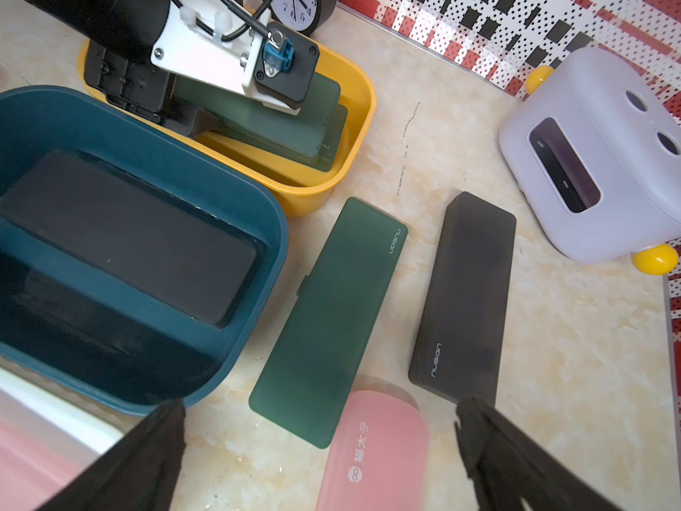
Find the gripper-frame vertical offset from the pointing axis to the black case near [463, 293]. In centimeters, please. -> Down by 6.7 cm.
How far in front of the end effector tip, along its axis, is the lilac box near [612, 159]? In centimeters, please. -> 22.2 cm.
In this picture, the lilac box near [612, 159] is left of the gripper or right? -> Right.
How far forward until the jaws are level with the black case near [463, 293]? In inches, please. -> 6.9 in.
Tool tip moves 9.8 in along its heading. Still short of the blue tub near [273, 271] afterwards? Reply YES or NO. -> NO.
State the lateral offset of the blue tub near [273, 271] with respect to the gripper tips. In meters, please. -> Left by 0.034 m.
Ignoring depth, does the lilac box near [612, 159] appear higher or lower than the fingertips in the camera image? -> Higher.
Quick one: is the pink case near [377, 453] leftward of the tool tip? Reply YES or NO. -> NO.
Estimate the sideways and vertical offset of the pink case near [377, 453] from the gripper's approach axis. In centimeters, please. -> Right by 4.5 cm / down by 14.4 cm.
